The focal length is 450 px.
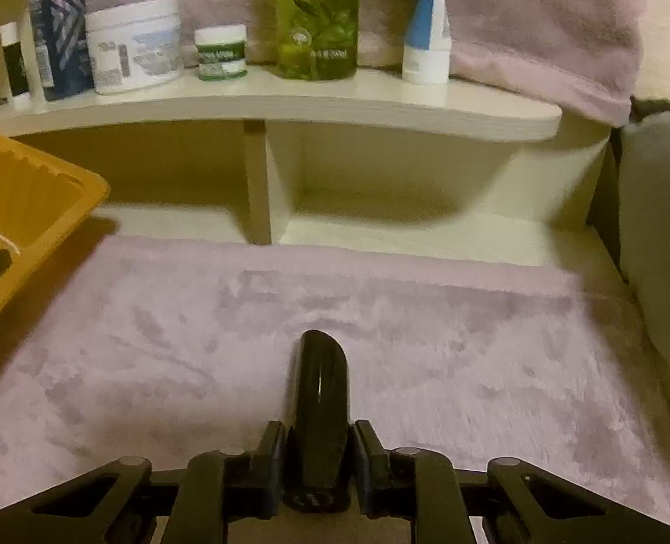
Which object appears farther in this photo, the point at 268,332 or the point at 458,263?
the point at 458,263

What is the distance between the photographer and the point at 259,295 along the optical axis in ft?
0.788

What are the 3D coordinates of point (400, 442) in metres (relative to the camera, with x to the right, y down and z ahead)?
(0.027, 0.067, 0.170)

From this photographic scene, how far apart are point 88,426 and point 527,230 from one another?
0.311m

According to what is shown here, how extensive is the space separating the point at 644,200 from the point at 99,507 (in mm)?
297

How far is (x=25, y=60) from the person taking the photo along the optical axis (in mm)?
281

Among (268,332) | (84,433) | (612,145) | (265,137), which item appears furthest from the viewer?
(612,145)

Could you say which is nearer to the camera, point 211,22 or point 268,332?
point 268,332

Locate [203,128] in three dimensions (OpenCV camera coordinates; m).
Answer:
(-0.098, -0.111, 0.323)

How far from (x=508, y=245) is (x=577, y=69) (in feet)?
0.439

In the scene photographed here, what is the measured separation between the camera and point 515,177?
1.039ft

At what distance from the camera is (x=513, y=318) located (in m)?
0.230

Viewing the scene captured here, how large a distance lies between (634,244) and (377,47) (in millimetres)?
203

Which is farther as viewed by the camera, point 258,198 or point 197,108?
point 258,198

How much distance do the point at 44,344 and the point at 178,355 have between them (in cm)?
8.1

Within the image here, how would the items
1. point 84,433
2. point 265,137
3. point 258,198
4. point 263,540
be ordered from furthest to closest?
point 258,198 > point 265,137 > point 84,433 > point 263,540

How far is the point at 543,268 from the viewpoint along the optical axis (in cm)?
27.0

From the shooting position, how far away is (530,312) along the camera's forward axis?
235 mm

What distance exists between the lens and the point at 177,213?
321 millimetres

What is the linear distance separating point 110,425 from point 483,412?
16.3 cm

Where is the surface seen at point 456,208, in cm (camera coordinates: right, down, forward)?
(9.3, -5.0, 33.8)

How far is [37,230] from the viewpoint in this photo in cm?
26.3

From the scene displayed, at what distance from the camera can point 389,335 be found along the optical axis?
0.717 ft
